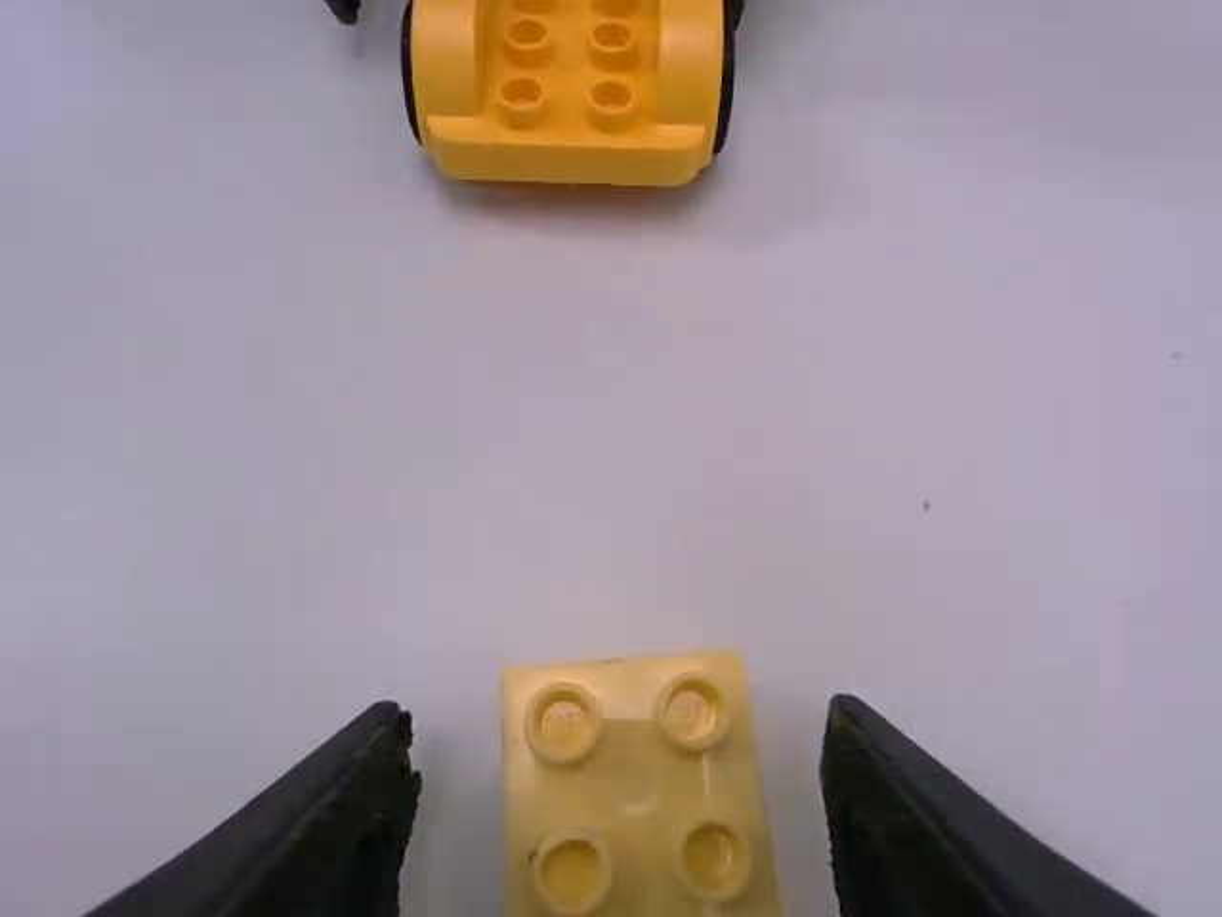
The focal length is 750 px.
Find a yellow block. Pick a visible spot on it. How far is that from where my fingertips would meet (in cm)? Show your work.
Where the fingertips would meet: at (618, 742), depth ≈ 9.5 cm
Yellow block: at (634, 803), depth ≈ 8.9 cm
Forward = object depth - fingertip depth = 8.9 - 9.5 = -0.6 cm
Right of the fingertips ≈ 0.2 cm
Down from the fingertips ≈ 0.5 cm
Total distance = sqrt(forward^2 + right^2 + down^2) = sqrt((-0.6)^2 + 0.2^2 + 0.5^2) = 0.8 cm
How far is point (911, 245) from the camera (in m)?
0.150
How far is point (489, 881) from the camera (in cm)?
10.2
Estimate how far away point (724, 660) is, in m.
0.097
